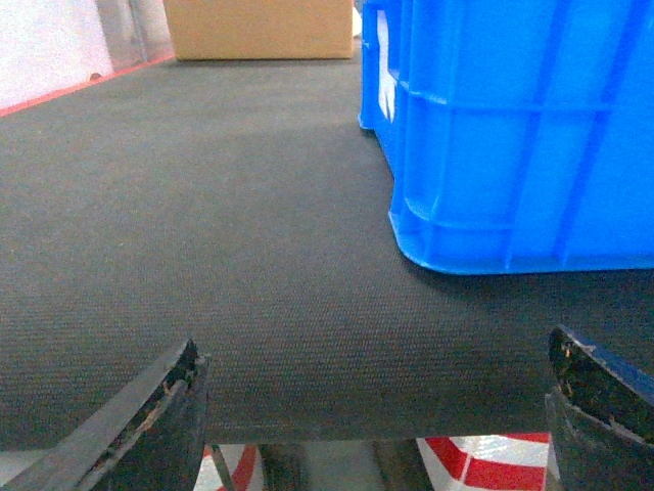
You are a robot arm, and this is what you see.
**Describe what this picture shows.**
A blue plastic bin sits on a dark, flat surface, with a brown box-like object behind it and two dark gripper fingers at the bottom corners.

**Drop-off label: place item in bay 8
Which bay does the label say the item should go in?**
The item should go in bay 8.

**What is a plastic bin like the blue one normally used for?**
Holding or carrying items

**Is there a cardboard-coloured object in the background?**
Yes, there is a brown, cardboard-coloured object at the back.

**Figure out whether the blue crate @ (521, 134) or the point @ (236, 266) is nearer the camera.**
The blue crate

